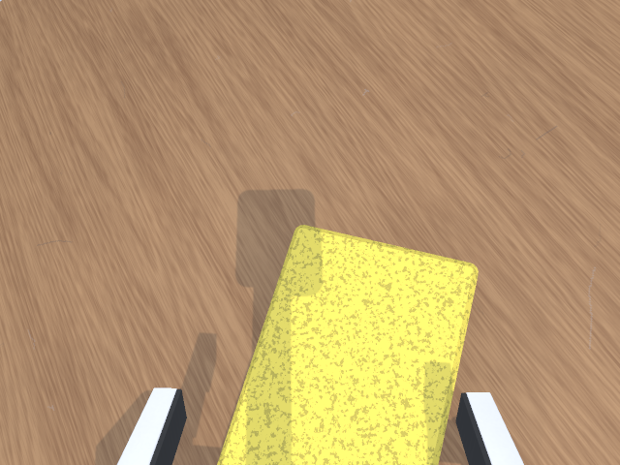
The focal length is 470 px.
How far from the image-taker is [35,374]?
0.21 m

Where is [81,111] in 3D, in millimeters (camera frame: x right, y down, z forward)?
(-126, -66, 257)

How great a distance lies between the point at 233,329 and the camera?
0.20 m

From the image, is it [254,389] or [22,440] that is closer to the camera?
[254,389]

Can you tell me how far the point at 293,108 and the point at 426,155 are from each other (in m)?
0.07

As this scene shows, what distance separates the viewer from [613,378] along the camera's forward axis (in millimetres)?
164

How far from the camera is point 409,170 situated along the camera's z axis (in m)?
0.21

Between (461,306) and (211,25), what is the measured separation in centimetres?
20.3

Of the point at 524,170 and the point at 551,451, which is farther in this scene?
the point at 524,170

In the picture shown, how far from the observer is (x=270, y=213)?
213 millimetres

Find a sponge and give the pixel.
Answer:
(354,356)

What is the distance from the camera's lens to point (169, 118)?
0.24m

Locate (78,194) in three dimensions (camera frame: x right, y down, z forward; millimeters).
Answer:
(-118, -20, 239)

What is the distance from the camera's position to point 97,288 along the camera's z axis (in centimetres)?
21.8

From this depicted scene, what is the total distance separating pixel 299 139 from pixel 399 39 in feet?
0.23

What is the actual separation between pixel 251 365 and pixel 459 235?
0.321 ft

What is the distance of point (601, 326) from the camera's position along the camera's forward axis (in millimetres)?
170

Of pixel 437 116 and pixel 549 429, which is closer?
pixel 549 429
